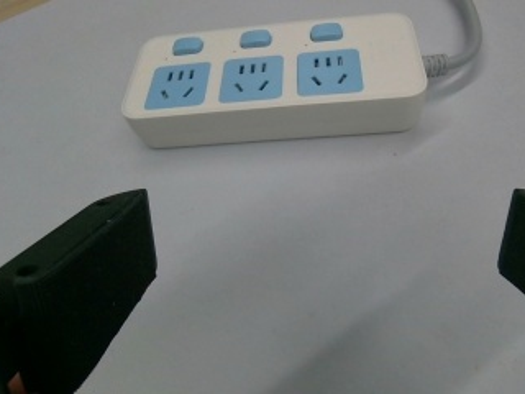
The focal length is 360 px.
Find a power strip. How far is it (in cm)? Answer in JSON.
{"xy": [276, 77], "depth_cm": 19.2}
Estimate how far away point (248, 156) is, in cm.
20.5
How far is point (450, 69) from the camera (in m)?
0.220
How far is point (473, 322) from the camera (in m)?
0.149
